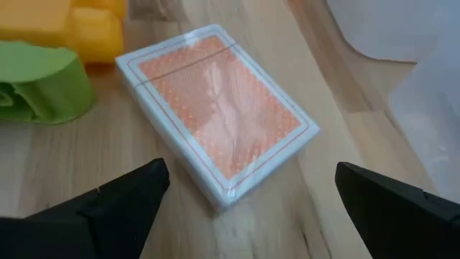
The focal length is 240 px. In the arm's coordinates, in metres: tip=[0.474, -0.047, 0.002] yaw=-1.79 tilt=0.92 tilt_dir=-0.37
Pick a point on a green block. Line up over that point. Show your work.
Green block: at (47, 93)
Spot straight below the gripper: (252, 170)
Error right in the picture ≈ -0.090 m
Error up in the picture ≈ 0.021 m
Picture right, in the arm's axes = (cos(yaw), sin(yaw)) = (cos(-1.79), sin(-1.79)) = (-0.217, -0.976)
Picture up, in the arm's axes = (-sin(yaw), cos(yaw)) = (0.976, -0.217)
Move = error right × picture right + error up × picture up = -0.090 × (-0.217, -0.976) + 0.021 × (0.976, -0.217) = (0.040, 0.083) m
New position = tip + move = (0.474, -0.047) + (0.040, 0.083) = (0.514, 0.036) m
Length of the move = √(0.040² + 0.083²) = 0.092 m
Already lined up (within 0.02 m)? 0.092 ≥ 0.02, so no
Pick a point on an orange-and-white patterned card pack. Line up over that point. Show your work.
Orange-and-white patterned card pack: at (227, 119)
Spot straight below the gripper: (252, 170)
Error right in the picture ≈ -0.014 m
Error up in the picture ≈ 0.021 m
Picture right, in the arm's axes = (cos(yaw), sin(yaw)) = (cos(-1.79), sin(-1.79)) = (-0.217, -0.976)
Picture up, in the arm's axes = (-sin(yaw), cos(yaw)) = (0.976, -0.217)
Move = error right × picture right + error up × picture up = -0.014 × (-0.217, -0.976) + 0.021 × (0.976, -0.217) = (0.024, 0.009) m
New position = tip + move = (0.474, -0.047) + (0.024, 0.009) = (0.498, -0.038) m
Length of the move = √(0.024² + 0.009²) = 0.026 m
Already lined up (within 0.02 m)? 0.026 ≥ 0.02, so no
